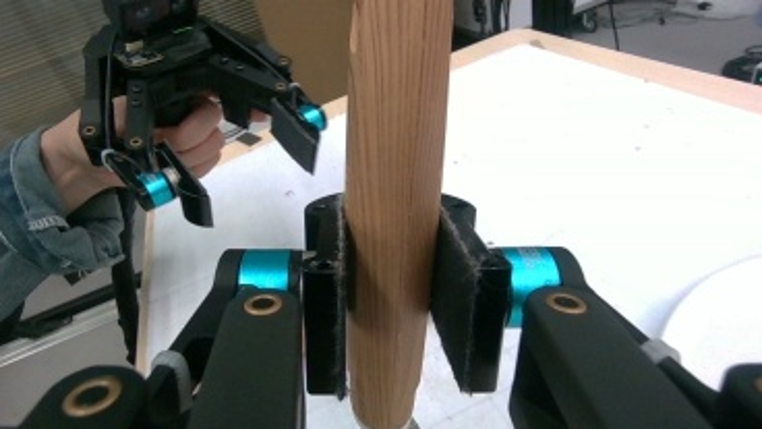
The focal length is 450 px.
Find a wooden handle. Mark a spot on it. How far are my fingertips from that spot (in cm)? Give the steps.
Where the fingertips would meet: at (375, 240), depth ≈ 11.2 cm
Wooden handle: at (402, 15), depth ≈ 7.4 cm
Ahead = object depth − fingertip depth = 7.4 − 11.2 = -3.8 cm
Right of the fingertips ≈ 0.1 cm
Down from the fingertips ≈ -3.9 cm
Distance = √(ahead² + right² + down²) = √((-3.8)² + 0.1² + (-3.9)²) = 5.4 cm
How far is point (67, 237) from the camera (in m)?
0.315
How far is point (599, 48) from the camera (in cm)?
55.1
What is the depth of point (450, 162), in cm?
41.3
